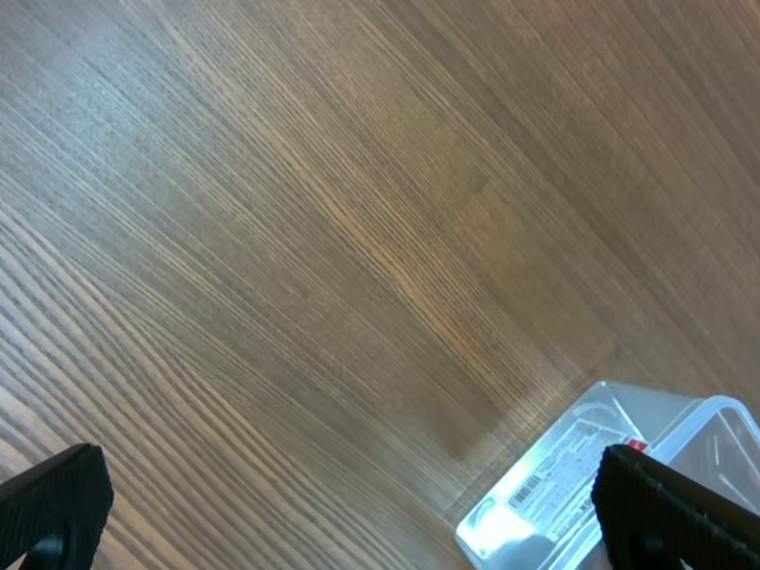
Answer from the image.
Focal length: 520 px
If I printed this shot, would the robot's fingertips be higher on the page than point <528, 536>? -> Yes.
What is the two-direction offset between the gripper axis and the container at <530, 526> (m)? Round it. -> Right: 0.10 m, down: 0.19 m.
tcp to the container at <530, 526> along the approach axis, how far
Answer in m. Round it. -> About 0.14 m.
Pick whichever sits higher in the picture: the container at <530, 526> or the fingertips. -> The fingertips.
